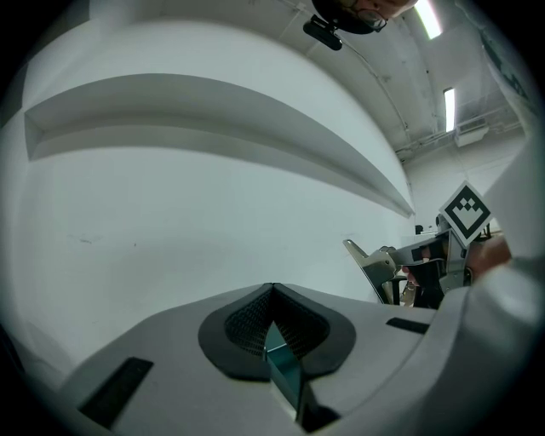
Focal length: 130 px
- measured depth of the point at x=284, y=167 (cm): 51.1
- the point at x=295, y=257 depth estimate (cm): 45.7
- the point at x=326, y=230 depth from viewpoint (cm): 56.4
